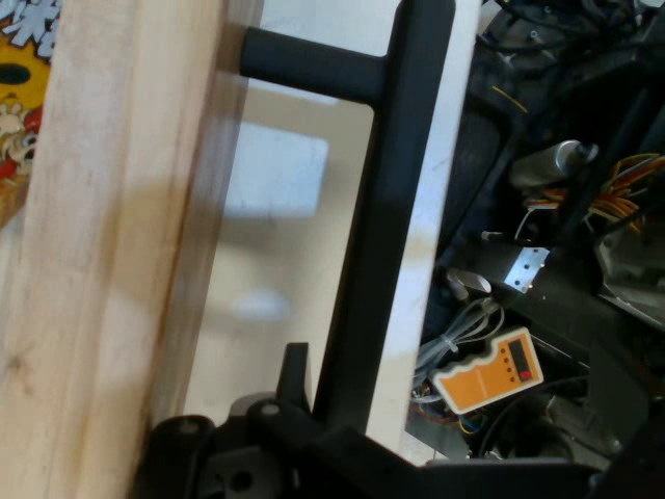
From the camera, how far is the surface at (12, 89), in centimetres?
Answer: 23.7 cm
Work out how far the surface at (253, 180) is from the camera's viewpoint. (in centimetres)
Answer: 24.5 cm
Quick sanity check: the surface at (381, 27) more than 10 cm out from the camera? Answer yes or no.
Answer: yes
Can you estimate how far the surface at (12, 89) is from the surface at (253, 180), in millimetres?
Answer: 94 mm
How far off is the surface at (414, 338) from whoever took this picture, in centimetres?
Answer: 25.7 cm
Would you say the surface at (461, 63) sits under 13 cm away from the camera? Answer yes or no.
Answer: no
